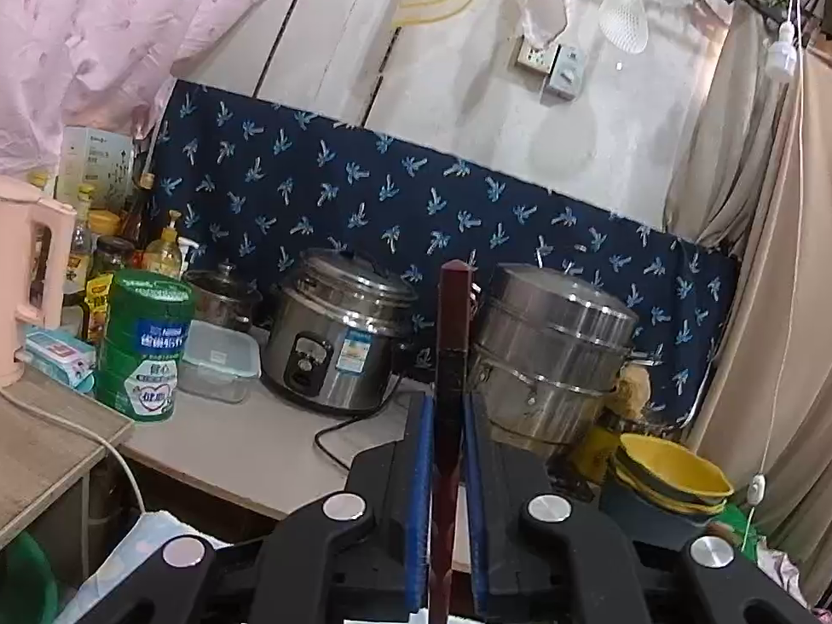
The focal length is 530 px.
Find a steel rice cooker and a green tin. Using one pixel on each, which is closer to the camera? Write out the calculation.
Steel rice cooker: pixel (338, 332), depth ~ 86.0 cm
Green tin: pixel (144, 345), depth ~ 59.1 cm
Depths: 59.1 < 86.0
Closer: green tin
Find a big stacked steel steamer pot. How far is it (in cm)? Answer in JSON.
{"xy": [552, 367], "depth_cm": 81.1}
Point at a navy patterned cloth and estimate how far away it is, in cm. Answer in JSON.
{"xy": [447, 208], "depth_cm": 113.4}
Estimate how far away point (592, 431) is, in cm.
101.2
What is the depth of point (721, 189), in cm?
118.0
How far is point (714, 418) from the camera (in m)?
1.102
